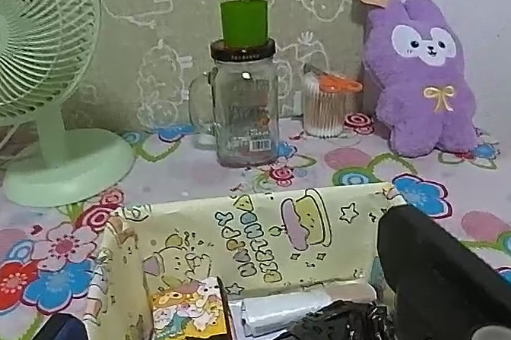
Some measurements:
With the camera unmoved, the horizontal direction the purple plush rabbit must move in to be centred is left.
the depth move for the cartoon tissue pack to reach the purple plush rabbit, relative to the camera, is farther
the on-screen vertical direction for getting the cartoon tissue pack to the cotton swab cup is up
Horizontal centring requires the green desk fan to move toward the right.
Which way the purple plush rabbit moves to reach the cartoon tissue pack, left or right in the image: left.
